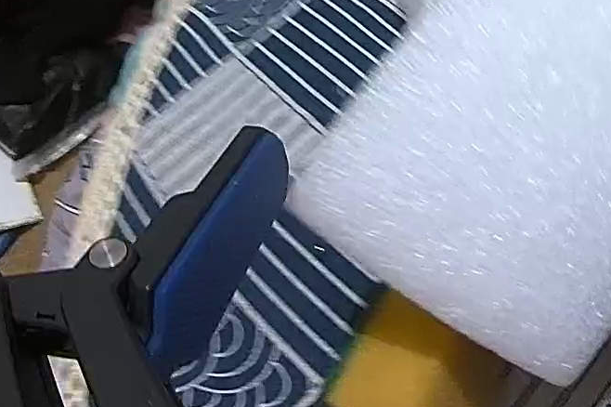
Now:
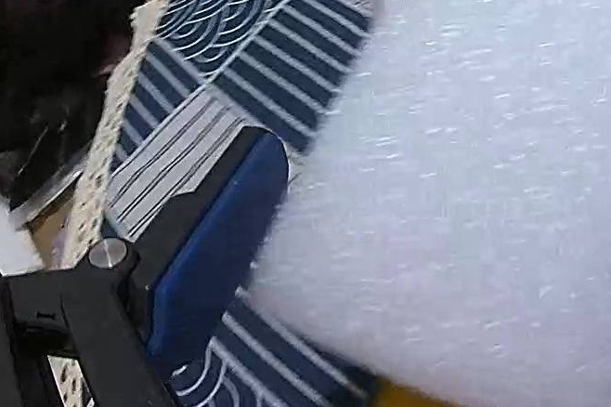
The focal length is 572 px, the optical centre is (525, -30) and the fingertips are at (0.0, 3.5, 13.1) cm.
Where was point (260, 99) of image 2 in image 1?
[288, 73]
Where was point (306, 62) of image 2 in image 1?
[334, 45]
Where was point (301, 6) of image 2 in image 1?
out of view
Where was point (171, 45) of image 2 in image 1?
[206, 18]
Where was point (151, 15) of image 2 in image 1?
out of view
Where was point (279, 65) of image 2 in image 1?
[308, 44]
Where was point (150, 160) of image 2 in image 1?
[180, 117]
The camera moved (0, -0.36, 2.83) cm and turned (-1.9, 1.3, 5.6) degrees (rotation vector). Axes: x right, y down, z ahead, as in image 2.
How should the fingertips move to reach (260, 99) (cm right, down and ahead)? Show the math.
In image 1: (288, 73)
Lens distortion: too large to triangulate
Estimated depth ≈ 21.5 cm
Right of the camera ≈ -11.0 cm
Down from the camera ≈ 5.4 cm
Offset = (right, down, depth) - fingertips = (-11.0, 5.4, 21.5) - (0.0, 3.5, 13.1) = (-11.0, 1.9, 8.4) cm
Is that point where the fingertips would close? no
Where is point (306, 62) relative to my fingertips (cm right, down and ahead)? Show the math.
In image 1: (334, 45)
Lens distortion: too large to triangulate
Estimated depth ≈ 23.0 cm
Right of the camera ≈ -9.4 cm
Down from the camera ≈ 3.9 cm
Offset = (right, down, depth) - fingertips = (-9.4, 3.9, 23.0) - (0.0, 3.5, 13.1) = (-9.4, 0.4, 9.9) cm
Is that point where the fingertips would close? no
